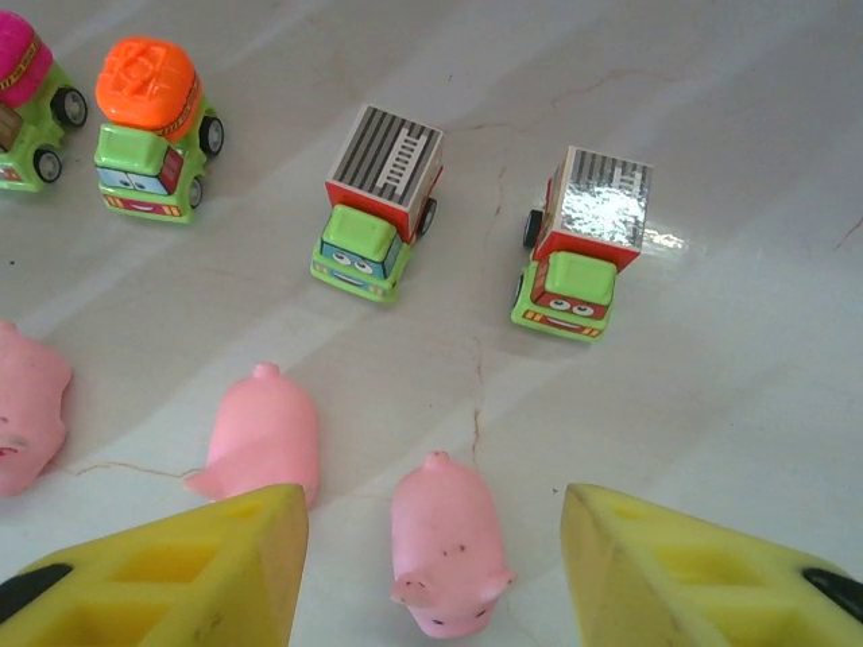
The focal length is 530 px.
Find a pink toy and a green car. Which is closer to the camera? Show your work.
Pink toy: pixel (451, 572), depth ≈ 13.6 cm
Green car: pixel (34, 127), depth ≈ 17.4 cm
Comparison: 13.6 < 17.4
Closer: pink toy
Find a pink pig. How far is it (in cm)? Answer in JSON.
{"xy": [34, 371], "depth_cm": 15.3}
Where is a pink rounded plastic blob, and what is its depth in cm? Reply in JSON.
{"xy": [31, 80], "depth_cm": 17.0}
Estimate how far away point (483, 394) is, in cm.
17.3
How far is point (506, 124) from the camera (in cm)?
19.7
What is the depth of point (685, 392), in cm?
17.4
